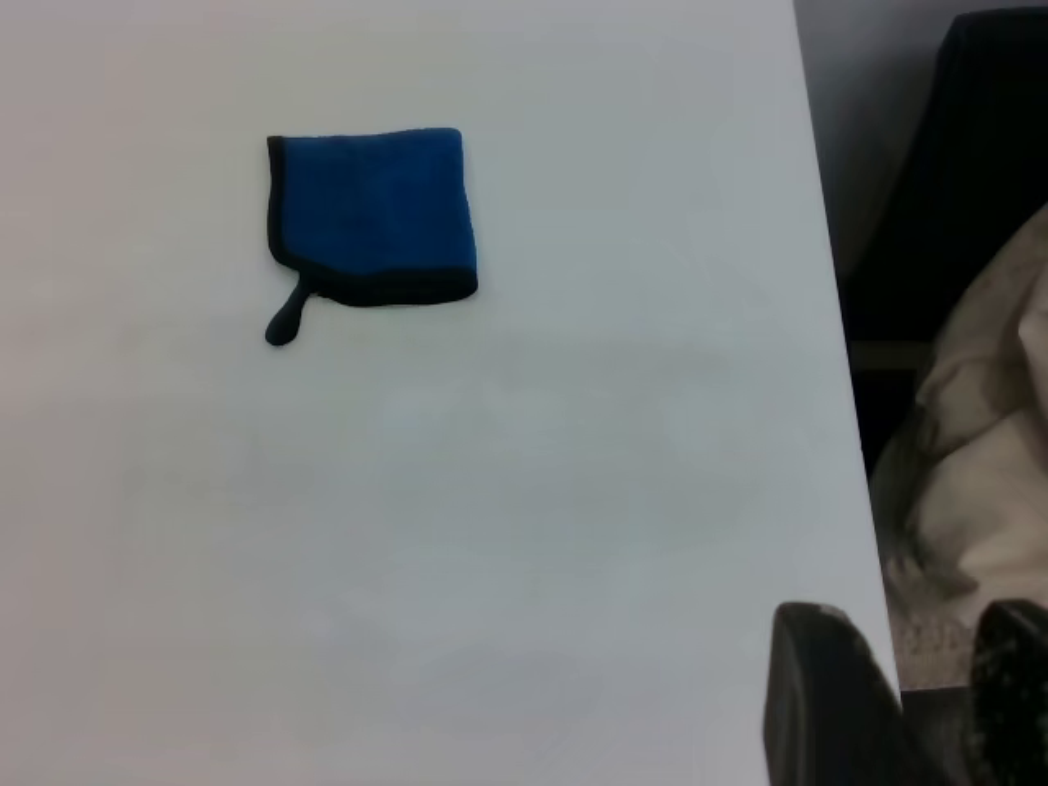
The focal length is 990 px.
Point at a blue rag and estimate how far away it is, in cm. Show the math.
Pixel: (369, 212)
Edge pixels: (269, 241), (472, 231)
Span in the image = sqrt((472 - 269)**2 + (241 - 231)**2) = 203 px
Actual span ~ 11.3 cm
Distance from the camera = focal length * actual span / span in the image = 990 * 11.3 / 203 = 55.1 cm
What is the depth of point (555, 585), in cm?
47.7
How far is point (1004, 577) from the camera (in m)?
0.63
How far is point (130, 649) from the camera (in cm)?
45.1
